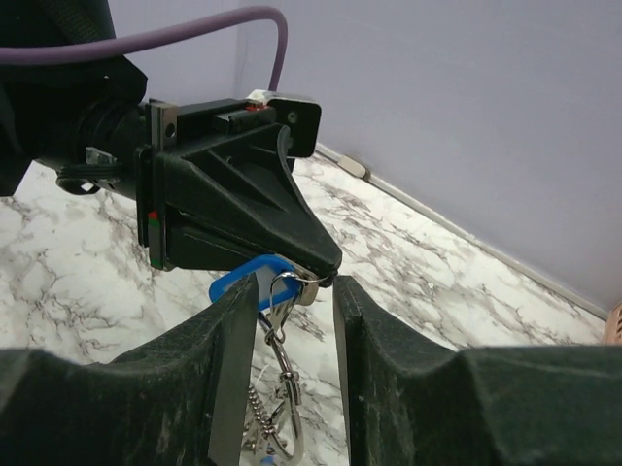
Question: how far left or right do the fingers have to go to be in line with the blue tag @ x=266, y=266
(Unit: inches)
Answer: left 0.4 in

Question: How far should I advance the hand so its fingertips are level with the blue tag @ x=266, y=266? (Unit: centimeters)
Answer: 0.7 cm

